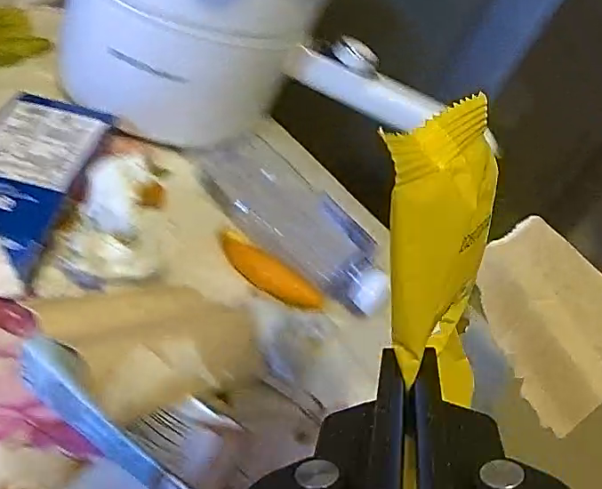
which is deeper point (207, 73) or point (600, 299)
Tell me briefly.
Point (207, 73) is more distant.

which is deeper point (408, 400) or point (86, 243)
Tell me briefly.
Point (86, 243) is more distant.

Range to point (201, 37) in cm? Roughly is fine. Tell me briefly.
I'd estimate 38 cm.

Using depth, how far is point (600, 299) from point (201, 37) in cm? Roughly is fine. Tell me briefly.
Straight line: 32 cm.

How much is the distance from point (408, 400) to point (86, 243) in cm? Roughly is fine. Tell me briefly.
About 24 cm.

